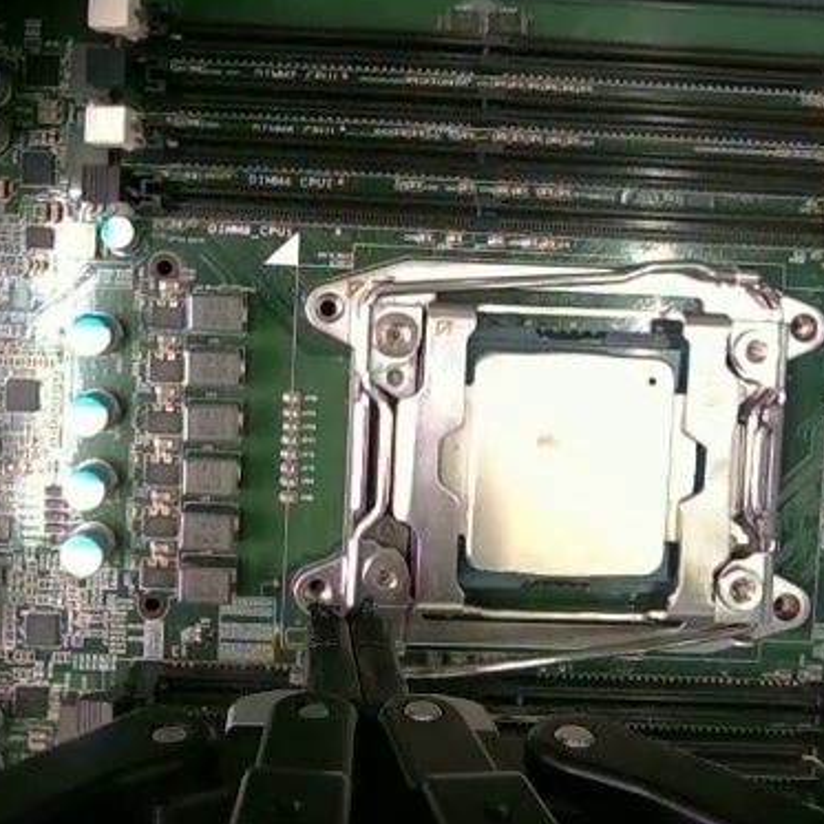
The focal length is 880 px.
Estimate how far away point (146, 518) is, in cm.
17.3
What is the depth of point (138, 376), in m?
0.173
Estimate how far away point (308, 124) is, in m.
0.171
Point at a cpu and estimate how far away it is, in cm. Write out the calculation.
Location: (573, 460)
Edges: (561, 577), (570, 354)
Size in pixels = √((570 − 561)² + (577 − 354)²) = 223 px
Real size ≈ 4.3 cm
Distance from the camera = focal length × real size ÷ size in pixels = 880 × 4.3 ÷ 223 = 17.0 cm
